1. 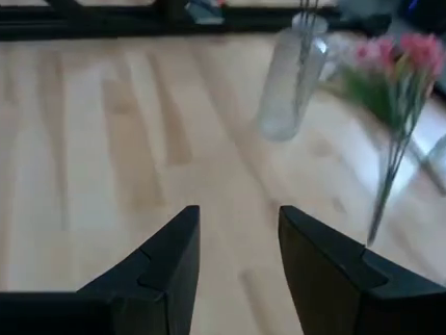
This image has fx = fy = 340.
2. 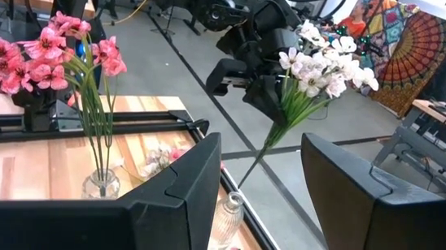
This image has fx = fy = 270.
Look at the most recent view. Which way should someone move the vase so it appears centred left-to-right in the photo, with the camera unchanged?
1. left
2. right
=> 2.
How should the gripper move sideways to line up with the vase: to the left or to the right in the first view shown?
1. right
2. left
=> 1.
